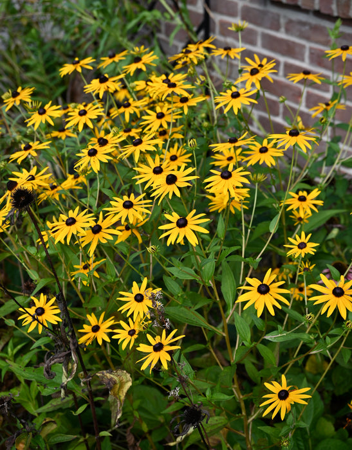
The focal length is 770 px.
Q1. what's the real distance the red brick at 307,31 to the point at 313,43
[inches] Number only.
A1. 2.2

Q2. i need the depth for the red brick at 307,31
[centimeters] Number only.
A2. 307.3

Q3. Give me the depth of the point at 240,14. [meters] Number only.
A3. 3.469

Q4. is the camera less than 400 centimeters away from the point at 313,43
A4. Yep.

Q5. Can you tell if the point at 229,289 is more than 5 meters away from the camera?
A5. Nope.

